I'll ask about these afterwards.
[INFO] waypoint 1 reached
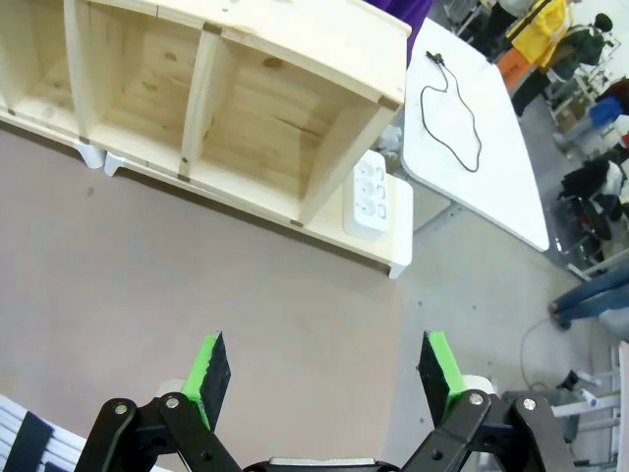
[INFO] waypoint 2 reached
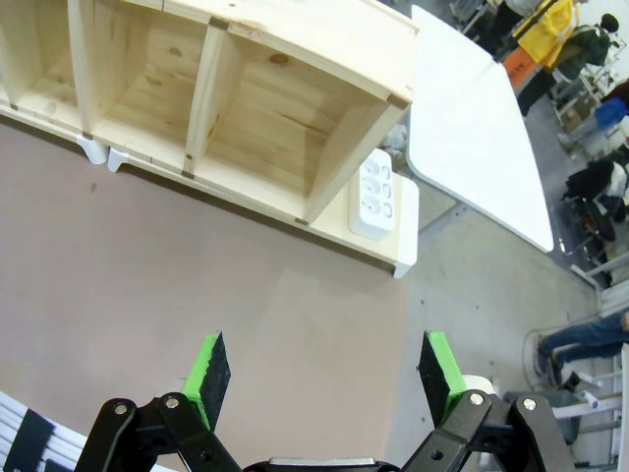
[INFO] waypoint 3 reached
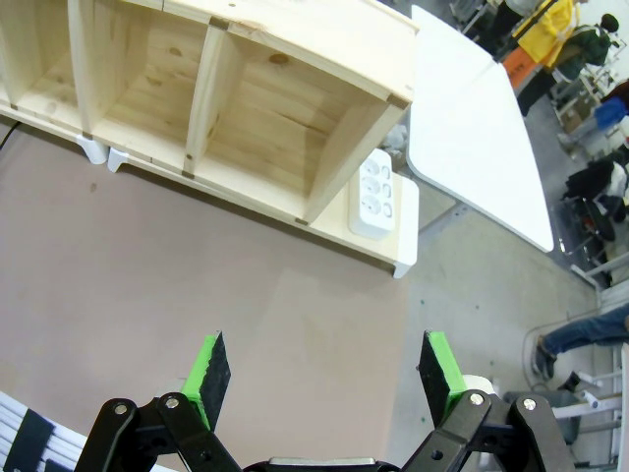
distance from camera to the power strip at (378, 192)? 60.5 cm
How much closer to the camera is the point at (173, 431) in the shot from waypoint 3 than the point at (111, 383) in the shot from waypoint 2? 32.0 cm
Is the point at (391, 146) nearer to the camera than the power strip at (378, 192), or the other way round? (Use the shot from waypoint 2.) the power strip at (378, 192)
